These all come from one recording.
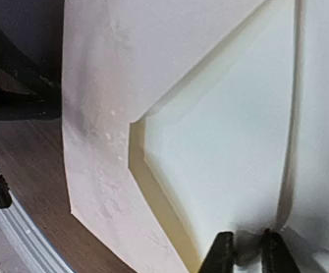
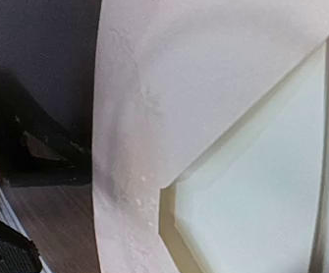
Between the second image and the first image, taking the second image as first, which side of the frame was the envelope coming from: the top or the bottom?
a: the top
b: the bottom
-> b
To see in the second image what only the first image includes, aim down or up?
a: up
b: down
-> b
